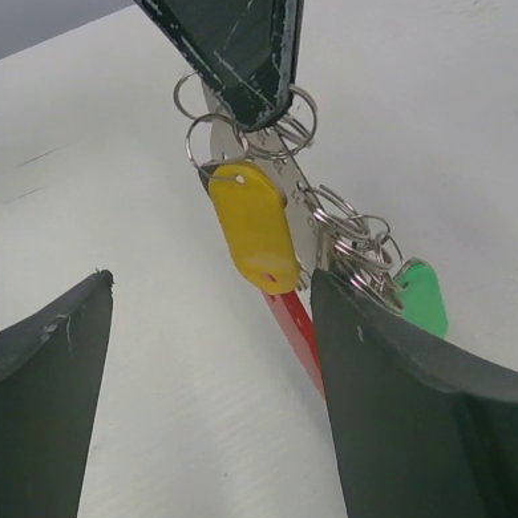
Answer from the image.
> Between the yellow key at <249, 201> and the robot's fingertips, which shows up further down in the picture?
The robot's fingertips
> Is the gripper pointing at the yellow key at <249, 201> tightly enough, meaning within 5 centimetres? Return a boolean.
True
